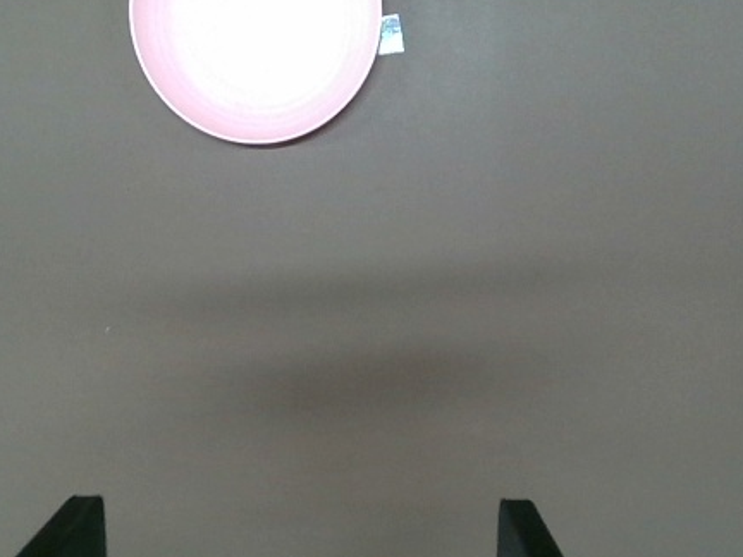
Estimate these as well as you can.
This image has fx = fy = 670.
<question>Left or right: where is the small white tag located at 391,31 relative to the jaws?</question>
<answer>Right</answer>
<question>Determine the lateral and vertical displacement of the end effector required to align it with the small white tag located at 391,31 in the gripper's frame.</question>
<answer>Right 1.8 in / up 8.4 in</answer>
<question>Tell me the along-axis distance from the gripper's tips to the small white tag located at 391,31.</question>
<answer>15.5 in</answer>
